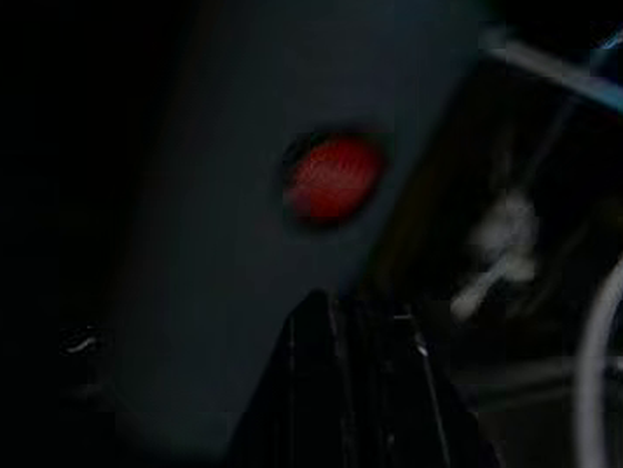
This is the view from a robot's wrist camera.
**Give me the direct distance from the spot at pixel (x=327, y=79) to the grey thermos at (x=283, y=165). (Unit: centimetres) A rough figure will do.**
It's about 4 cm.

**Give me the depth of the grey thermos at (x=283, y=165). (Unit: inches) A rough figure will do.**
Around 11 in.

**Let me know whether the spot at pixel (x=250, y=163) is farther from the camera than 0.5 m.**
no

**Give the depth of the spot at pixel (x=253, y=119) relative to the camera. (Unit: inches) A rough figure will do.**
That's 10 in.

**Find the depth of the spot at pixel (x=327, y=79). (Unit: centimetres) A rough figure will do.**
I'd estimate 25 cm.

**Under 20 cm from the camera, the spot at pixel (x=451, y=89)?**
no

